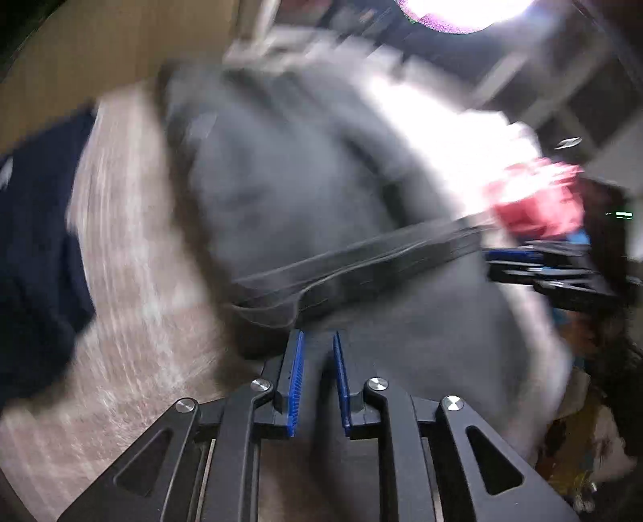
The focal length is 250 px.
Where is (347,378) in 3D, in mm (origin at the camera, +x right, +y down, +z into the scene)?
(11, 38, 81)

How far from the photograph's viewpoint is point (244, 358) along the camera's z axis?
0.111 m

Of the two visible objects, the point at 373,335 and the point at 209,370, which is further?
the point at 373,335

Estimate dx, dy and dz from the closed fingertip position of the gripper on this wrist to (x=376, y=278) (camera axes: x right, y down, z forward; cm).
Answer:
(3.5, -2.9, 1.1)

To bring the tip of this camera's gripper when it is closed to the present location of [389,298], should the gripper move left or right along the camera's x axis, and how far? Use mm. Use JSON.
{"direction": "right", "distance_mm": 44}

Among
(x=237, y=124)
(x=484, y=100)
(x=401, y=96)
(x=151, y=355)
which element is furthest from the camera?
(x=484, y=100)

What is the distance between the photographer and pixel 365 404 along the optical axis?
0.071 m

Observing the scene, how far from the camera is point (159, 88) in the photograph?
16.9cm

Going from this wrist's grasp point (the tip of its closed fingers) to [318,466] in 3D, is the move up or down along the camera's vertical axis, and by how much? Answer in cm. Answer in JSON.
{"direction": "down", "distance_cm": 6.6}

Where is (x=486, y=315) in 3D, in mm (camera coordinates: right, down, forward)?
(139, 38, 166)

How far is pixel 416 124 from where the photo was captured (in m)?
0.278

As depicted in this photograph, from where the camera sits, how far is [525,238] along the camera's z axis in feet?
0.804

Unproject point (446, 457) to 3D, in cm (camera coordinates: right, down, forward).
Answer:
(3.6, 5.3, 4.6)

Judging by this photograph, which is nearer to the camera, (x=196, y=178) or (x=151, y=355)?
(x=151, y=355)

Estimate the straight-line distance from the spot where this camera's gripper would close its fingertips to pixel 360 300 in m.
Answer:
0.031

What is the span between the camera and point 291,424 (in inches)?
2.50

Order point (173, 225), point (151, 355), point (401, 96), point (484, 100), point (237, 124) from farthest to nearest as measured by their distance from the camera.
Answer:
point (484, 100) → point (401, 96) → point (237, 124) → point (173, 225) → point (151, 355)

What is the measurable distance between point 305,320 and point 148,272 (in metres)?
0.088

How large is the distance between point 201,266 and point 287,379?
0.077 metres

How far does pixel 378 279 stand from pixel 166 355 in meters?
0.123

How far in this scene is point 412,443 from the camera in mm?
48

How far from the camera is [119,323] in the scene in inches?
3.63

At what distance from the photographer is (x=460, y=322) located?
15.4 centimetres

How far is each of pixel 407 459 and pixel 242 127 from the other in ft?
0.683

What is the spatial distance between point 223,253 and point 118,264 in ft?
0.208

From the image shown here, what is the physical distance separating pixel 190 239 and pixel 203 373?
72 mm

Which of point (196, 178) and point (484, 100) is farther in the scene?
point (484, 100)
